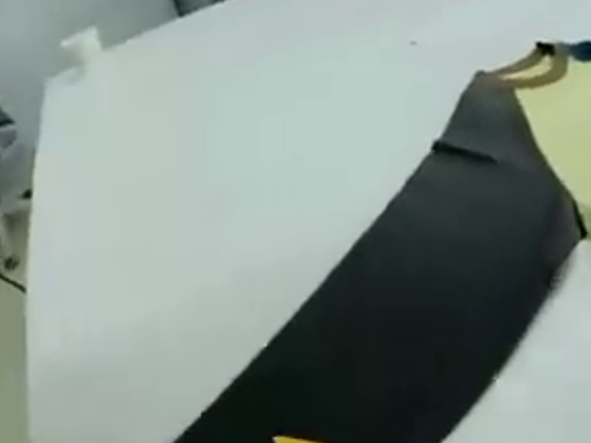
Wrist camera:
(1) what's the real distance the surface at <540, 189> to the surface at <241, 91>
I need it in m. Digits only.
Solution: 0.352
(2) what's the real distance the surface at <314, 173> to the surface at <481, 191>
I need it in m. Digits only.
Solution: 0.132
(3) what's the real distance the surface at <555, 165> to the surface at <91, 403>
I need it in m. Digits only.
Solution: 0.362
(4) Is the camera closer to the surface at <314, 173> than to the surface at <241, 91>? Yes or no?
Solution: Yes
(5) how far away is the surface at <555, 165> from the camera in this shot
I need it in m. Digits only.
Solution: 0.290
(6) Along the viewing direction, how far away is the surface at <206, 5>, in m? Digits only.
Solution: 1.865
